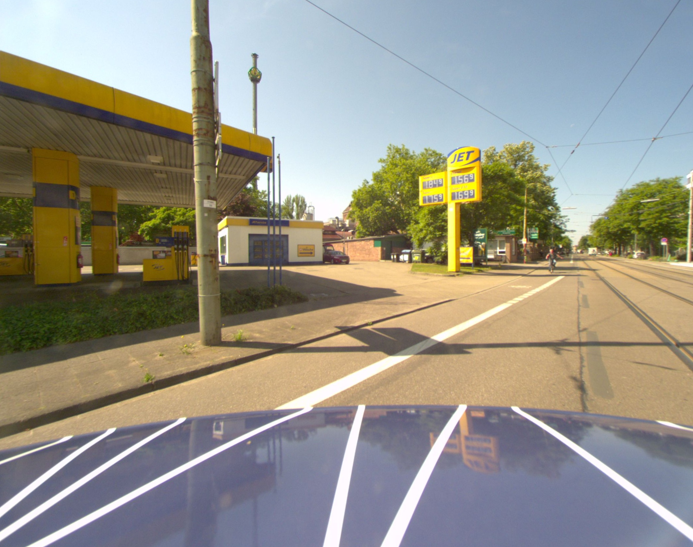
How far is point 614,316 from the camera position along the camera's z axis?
7.44 m

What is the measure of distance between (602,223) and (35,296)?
91064 millimetres

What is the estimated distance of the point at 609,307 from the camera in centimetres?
860

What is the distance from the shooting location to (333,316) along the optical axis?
7.76 metres

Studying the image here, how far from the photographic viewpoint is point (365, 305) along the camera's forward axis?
30.2 feet

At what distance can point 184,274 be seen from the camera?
40.1ft

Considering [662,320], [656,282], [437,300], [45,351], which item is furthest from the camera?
[656,282]

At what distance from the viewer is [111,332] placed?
585 centimetres

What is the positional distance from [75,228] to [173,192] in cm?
714

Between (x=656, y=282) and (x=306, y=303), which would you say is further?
(x=656, y=282)

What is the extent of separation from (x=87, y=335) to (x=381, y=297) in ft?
25.7

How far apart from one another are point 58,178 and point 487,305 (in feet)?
47.9

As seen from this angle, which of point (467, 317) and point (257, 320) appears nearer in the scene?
point (257, 320)

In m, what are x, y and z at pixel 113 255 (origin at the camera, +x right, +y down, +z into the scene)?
(-12.31, -0.99, 16.65)

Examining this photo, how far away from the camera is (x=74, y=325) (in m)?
5.90

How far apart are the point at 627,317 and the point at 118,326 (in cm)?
1151

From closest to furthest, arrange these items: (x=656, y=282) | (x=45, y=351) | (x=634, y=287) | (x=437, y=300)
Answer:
(x=45, y=351) → (x=437, y=300) → (x=634, y=287) → (x=656, y=282)

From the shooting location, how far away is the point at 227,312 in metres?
7.34

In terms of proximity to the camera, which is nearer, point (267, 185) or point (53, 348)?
point (53, 348)

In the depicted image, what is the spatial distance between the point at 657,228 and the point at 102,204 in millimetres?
62486

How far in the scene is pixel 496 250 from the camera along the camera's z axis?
36299 mm

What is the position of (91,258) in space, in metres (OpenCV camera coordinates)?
(-13.02, -0.81, 16.12)

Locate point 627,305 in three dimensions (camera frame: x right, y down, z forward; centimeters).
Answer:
(873, 100, 885)
